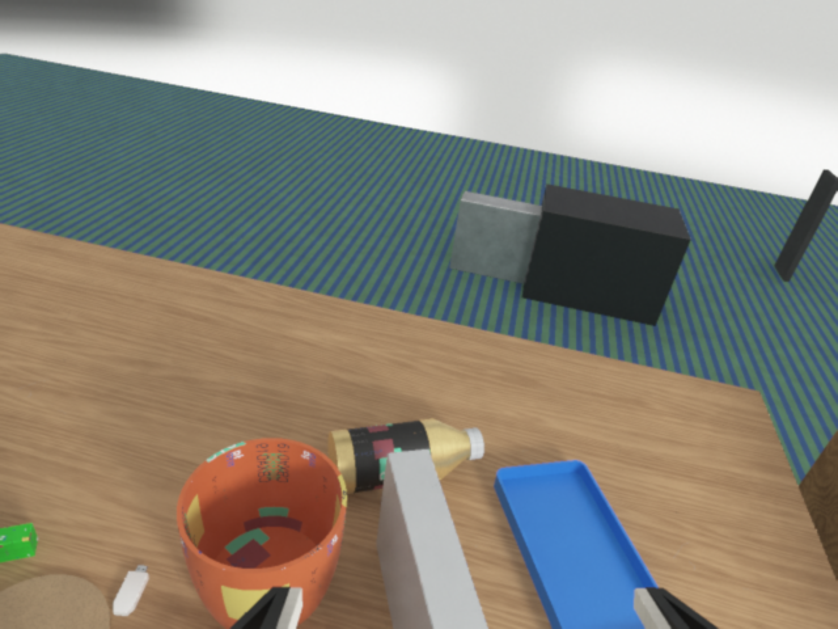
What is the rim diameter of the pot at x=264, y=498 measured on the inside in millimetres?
112 millimeters
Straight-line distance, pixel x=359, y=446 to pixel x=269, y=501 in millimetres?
89 millimeters
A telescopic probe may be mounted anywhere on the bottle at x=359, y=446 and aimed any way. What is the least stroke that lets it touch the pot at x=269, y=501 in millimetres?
30 millimeters
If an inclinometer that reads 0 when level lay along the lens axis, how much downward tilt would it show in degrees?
34 degrees
